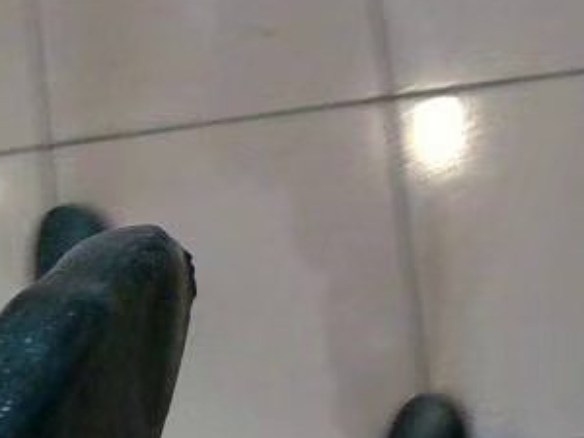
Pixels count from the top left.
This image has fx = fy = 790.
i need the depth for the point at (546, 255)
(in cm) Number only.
61.6
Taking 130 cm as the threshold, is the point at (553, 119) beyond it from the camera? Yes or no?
No
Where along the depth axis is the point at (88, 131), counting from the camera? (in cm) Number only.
70.1
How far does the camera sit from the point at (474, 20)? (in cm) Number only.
64.1
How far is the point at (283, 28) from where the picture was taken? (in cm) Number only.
67.3
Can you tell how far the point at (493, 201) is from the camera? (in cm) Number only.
62.7
